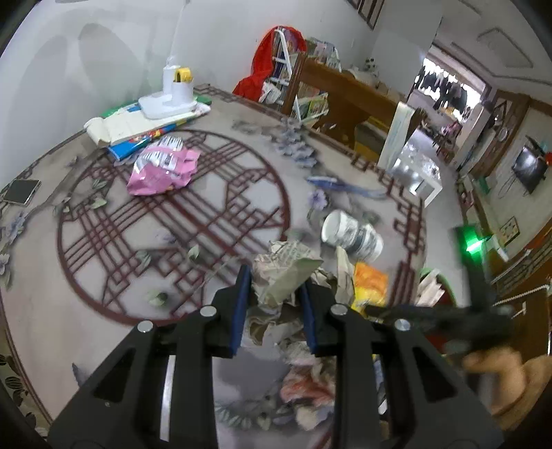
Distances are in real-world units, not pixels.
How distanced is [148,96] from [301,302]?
2.285 feet

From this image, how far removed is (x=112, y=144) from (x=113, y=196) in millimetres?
142

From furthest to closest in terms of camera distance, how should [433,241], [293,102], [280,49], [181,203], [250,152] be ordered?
1. [433,241]
2. [280,49]
3. [293,102]
4. [250,152]
5. [181,203]

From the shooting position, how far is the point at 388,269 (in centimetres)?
32.2

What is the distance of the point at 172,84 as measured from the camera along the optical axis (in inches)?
16.36

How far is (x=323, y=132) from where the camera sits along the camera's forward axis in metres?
0.625

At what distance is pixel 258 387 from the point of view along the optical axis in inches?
7.07

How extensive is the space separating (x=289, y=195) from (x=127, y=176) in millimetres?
311

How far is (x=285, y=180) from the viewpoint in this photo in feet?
1.333

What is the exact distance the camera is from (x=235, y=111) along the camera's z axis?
1.872ft

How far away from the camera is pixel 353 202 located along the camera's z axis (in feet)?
1.351

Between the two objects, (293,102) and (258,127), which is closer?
(258,127)

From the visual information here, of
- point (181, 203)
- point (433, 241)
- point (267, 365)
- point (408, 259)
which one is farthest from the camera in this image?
point (433, 241)

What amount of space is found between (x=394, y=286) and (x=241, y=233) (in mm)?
265

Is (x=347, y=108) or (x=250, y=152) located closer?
(x=250, y=152)

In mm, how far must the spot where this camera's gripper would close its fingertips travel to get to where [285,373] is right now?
159

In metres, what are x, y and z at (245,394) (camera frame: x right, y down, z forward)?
(-0.031, 0.194, 0.171)

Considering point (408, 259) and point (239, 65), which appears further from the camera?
point (239, 65)

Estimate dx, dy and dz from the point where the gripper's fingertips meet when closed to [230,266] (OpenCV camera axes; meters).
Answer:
(-0.057, 0.030, 0.141)

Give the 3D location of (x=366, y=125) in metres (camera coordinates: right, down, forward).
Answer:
(0.867, -0.863, 1.740)

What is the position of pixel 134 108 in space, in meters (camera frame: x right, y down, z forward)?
(-0.398, -0.308, 0.452)

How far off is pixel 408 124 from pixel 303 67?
0.359m

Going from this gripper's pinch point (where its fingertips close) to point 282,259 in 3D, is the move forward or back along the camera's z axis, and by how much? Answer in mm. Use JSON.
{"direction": "back", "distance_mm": 22}

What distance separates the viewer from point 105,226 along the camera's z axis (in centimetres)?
25.5

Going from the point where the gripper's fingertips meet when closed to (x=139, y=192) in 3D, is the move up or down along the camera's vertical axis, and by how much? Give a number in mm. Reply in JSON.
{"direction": "up", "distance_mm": 75}

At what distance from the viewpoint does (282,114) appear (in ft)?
2.040

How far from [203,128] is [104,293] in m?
0.424
